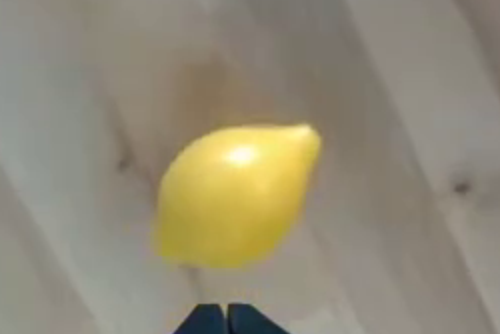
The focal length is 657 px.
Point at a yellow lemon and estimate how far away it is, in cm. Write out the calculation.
Position in the image: (233, 195)
Edges: (157, 196), (304, 196)
Span in pixels = 304 - 157 = 147 px
Physical span ≈ 4.7 cm
Distance = focal length × physical span / span in pixels = 657 × 4.7 / 147 = 21.0 cm
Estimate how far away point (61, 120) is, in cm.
23.5
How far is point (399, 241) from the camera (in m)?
0.236
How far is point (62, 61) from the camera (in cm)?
22.9
